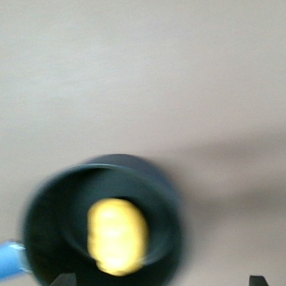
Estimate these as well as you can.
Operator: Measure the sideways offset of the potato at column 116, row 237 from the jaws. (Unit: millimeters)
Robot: left: 64 millimeters
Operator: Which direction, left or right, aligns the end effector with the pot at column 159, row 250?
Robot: left
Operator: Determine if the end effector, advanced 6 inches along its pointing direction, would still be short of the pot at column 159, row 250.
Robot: yes
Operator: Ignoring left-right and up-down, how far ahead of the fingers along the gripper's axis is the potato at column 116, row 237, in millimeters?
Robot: 164 millimeters
